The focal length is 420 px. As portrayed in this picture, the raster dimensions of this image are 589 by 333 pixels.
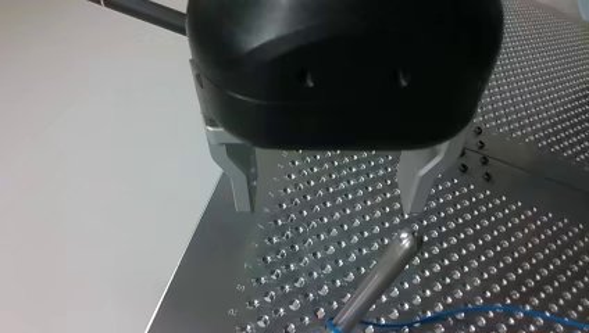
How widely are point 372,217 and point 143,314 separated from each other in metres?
0.22

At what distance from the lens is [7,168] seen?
0.34 metres

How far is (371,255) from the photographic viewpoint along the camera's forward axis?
375 millimetres

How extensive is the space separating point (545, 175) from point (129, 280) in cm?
50.2

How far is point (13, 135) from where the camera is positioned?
361 millimetres

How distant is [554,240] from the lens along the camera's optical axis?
462mm

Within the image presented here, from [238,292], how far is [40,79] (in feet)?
0.97

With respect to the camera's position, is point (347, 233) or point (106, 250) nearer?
point (106, 250)

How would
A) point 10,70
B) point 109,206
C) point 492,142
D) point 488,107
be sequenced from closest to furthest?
1. point 109,206
2. point 10,70
3. point 492,142
4. point 488,107

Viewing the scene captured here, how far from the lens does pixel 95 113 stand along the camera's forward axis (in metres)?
0.41

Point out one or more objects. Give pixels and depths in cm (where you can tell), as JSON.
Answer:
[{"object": "upright metal post", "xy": [378, 278], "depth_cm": 20.4}, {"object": "cable", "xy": [450, 314]}]

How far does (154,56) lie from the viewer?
1.673ft

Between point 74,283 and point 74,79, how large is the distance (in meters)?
0.24

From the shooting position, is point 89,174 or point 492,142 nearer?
point 89,174

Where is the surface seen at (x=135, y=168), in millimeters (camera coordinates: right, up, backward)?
(-144, 10, -373)

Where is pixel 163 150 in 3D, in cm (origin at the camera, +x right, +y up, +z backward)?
(-12.8, 2.7, -39.8)

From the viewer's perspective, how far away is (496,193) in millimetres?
487

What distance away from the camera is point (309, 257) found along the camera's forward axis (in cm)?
35.5
